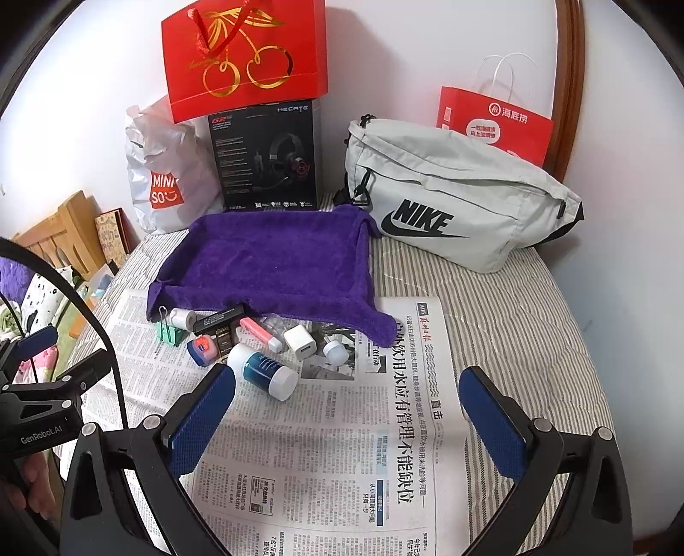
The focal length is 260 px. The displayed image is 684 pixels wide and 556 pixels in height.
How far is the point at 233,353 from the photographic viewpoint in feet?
0.859

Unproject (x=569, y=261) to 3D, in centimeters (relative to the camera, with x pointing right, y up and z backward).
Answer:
(53.3, 6.8, -46.4)

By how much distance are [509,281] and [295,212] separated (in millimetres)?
398

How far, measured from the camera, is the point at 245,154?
1.431 ft

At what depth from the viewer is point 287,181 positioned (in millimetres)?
483

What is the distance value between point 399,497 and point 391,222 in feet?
1.267

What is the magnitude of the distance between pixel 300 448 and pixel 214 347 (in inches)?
6.29

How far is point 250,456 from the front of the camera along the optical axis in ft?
0.694

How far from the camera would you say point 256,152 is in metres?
0.435

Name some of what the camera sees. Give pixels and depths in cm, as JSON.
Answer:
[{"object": "small white-capped vial", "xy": [334, 350], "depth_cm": 28.4}, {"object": "pink marker", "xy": [261, 332], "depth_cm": 30.5}, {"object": "smaller red bag", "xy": [496, 124], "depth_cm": 36.0}, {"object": "grey pouch", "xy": [453, 201], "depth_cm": 35.2}, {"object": "bottle", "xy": [263, 371], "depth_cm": 24.9}, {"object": "white charger", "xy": [300, 341], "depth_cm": 28.7}]

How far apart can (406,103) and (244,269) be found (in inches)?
18.08

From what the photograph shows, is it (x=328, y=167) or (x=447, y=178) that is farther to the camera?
(x=328, y=167)

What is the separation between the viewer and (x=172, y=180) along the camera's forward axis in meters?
0.389

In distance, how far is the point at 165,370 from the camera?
273 millimetres

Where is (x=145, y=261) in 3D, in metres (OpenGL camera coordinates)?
(-0.427, 0.061, -0.433)

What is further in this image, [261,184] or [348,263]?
[261,184]

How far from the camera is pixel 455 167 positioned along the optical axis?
0.364 m

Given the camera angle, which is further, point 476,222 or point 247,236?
point 247,236
